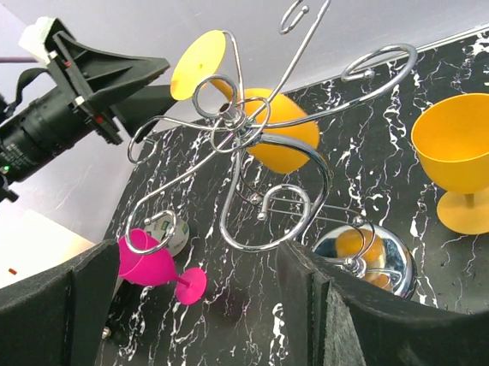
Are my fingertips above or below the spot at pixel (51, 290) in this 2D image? above
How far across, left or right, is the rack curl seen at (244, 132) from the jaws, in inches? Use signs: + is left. -1.3
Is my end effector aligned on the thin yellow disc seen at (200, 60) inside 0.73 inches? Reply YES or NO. NO
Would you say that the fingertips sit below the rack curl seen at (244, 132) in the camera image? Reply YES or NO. YES
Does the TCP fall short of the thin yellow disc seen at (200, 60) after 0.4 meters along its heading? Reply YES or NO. NO
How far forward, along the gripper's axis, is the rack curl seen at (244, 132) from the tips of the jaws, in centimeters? 13.2
